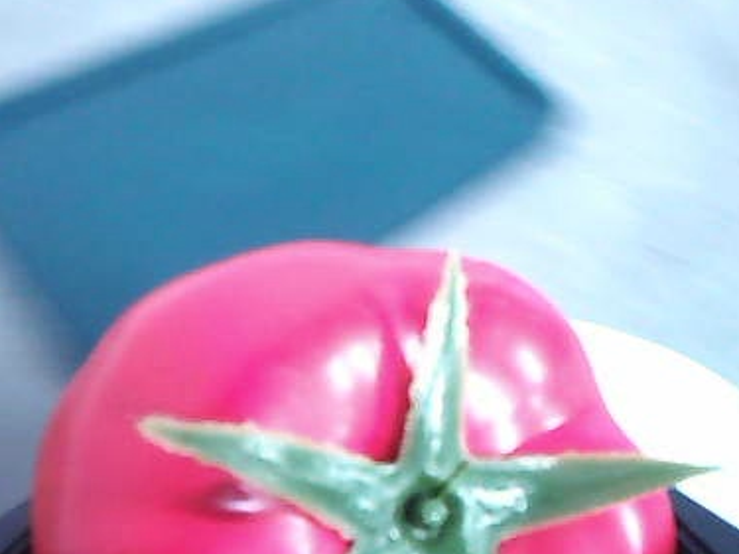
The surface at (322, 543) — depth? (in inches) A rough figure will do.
4 in

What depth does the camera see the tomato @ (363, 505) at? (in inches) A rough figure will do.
4 in

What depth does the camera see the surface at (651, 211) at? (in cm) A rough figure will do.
43 cm

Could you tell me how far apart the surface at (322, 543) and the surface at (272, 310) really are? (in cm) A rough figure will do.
3 cm

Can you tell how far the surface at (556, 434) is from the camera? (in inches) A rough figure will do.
4 in

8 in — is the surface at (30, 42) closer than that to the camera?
Nope

